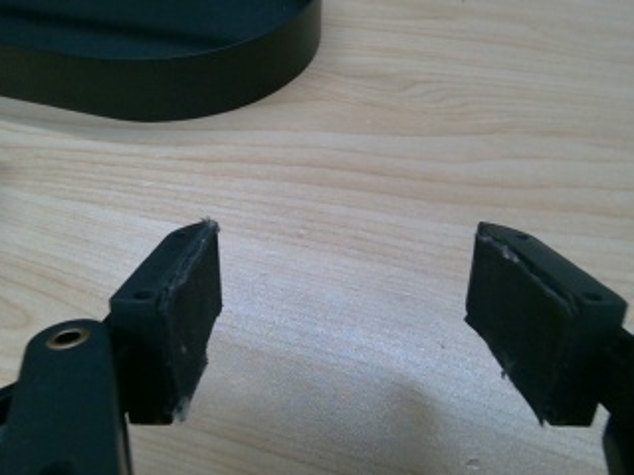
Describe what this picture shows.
Two dark gripper fingers are held apart over a light wood-grain surface, with part of a black, round-ended tray at the upper left.

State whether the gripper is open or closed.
The gripper is open.

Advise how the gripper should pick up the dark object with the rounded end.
Grip it gently by its raised rim and keep it level while lifting.

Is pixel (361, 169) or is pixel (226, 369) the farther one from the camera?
pixel (361, 169)

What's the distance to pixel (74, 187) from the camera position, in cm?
16.4

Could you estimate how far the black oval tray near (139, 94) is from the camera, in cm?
17.6

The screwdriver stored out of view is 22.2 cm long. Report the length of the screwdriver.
The screwdriver is 22.2 cm long.

